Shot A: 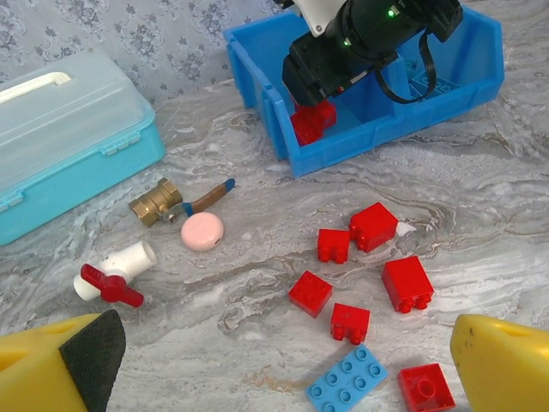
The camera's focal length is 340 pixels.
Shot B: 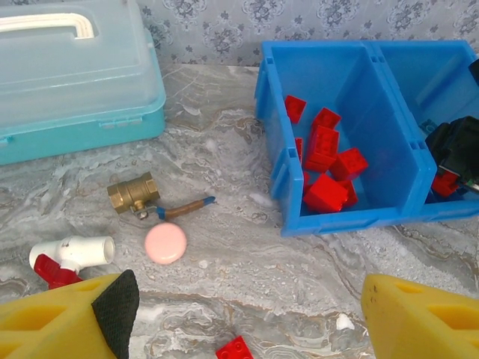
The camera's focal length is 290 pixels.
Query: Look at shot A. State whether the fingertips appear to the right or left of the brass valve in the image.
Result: right
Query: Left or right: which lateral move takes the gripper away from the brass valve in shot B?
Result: right
